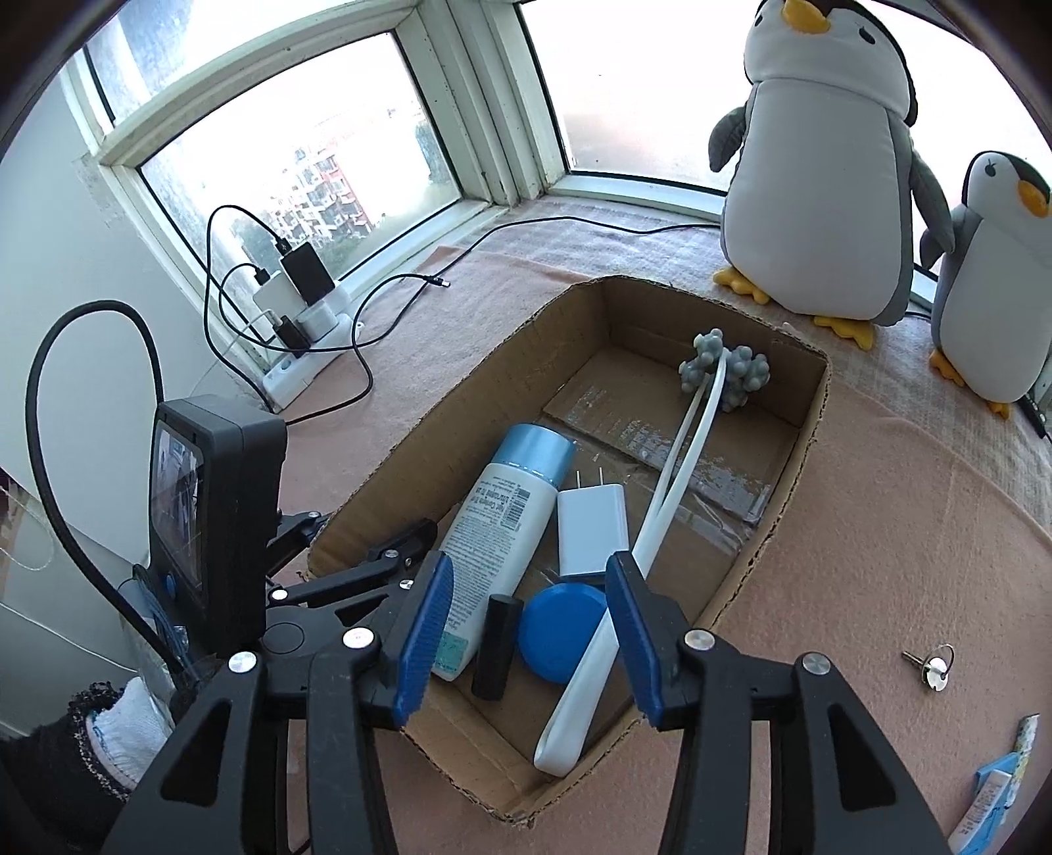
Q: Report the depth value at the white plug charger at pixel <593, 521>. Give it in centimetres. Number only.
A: 19.8
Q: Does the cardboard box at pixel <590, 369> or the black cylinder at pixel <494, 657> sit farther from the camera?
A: cardboard box
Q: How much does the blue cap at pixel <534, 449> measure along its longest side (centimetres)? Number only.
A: 3.9
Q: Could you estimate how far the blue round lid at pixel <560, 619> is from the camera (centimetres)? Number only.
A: 17.7
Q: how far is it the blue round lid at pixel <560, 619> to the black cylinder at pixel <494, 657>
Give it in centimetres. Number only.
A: 3.6
